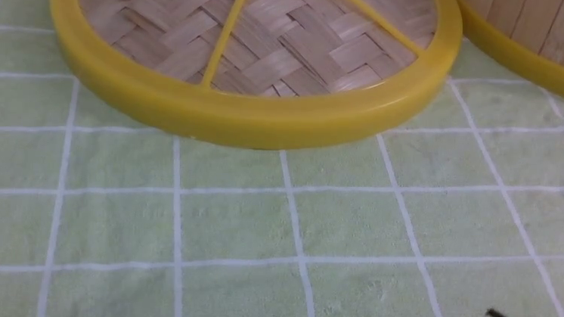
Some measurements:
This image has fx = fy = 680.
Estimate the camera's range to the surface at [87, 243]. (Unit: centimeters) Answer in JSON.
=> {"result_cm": 25.9}
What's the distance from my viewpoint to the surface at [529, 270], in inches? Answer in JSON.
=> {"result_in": 10.9}
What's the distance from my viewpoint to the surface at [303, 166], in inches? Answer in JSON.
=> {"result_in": 12.0}
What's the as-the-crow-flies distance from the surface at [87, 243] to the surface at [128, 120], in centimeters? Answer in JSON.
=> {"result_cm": 7.5}
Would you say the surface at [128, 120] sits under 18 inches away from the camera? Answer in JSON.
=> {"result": true}
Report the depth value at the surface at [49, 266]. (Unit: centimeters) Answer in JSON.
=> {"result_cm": 24.9}
